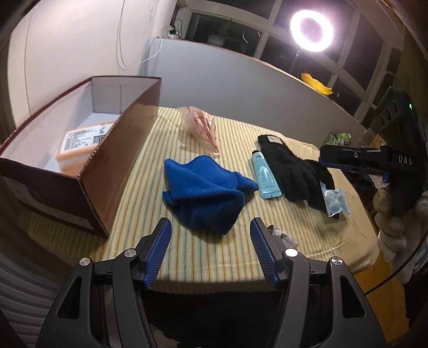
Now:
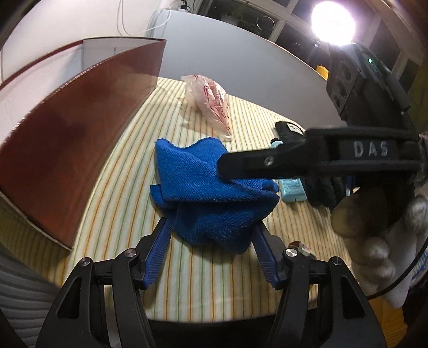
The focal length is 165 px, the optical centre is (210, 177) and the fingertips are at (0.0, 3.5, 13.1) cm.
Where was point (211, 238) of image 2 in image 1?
[205, 223]
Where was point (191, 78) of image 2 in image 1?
[185, 109]
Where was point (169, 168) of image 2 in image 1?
[174, 179]
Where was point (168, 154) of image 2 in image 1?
[173, 170]
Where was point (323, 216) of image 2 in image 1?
[300, 208]
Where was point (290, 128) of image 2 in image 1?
[270, 140]
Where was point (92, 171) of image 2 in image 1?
[119, 185]
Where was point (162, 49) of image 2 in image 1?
[159, 86]
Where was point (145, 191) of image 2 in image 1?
[159, 195]
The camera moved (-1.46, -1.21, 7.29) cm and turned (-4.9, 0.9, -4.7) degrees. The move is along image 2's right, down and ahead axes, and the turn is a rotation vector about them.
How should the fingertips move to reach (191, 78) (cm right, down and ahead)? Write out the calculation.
Same point in image 1: (185, 109)
Lens distortion: too large to triangulate
Depth by eye ≈ 22.3 cm
Right of the camera ≈ -3.0 cm
Down from the camera ≈ -15.5 cm
From the fingertips = (right, down, depth) − fingertips = (-3.0, -15.5, 22.3) − (0.0, 3.5, 13.1) = (-3.0, -19.0, 9.2) cm
Between the fingers? no
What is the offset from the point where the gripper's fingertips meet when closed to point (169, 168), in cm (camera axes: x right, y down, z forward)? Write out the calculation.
Same point in image 1: (174, 179)
Lens distortion: small
With the camera's turn undone = (174, 179) rotated by (4.9, -0.9, 4.7) degrees = (172, 162)
Shift in y = 162 − 168 = -6 px, too small to triangulate
Depth by eye ≈ 12.7 cm
Right of the camera = (x − centre x) × depth ÷ focal length = (169 − 210) × 12.7 ÷ 165 = -3.2 cm
Down from the camera = (y − centre y) × depth ÷ focal length = (168 − 177) × 12.7 ÷ 165 = -0.7 cm
From the fingertips = (right, down, depth) − fingertips = (-3.2, -0.7, 12.7) − (0.0, 3.5, 13.1) = (-3.2, -4.2, -0.4) cm
Between the fingers? no
